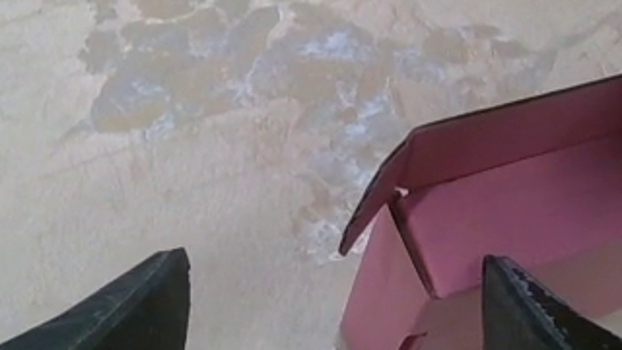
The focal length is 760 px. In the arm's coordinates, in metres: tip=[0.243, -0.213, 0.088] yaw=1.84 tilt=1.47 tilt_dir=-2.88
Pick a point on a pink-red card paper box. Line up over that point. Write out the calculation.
Pink-red card paper box: pixel (572, 183)
Where the gripper would land: (334, 271)
Offset right in the picture ≈ 0.052 m
Offset up in the picture ≈ 0.024 m
Picture right, in the arm's axes = (cos(yaw), sin(yaw)) = (cos(1.84), sin(1.84)) = (-0.266, 0.964)
Picture up, in the arm's axes = (-sin(yaw), cos(yaw)) = (-0.964, -0.266)
Move = offset right × picture right + offset up × picture up = 0.052 × (-0.266, 0.964) + 0.024 × (-0.964, -0.266) = (-0.037, 0.044) m
Goal = tip + move = (0.243, -0.213) + (-0.037, 0.044) = (0.206, -0.169) m
Distance to move = √((-0.037)² + 0.044²) = 0.057 m
Already lined up (within 0.02 m)? 0.057 ≥ 0.02, so no
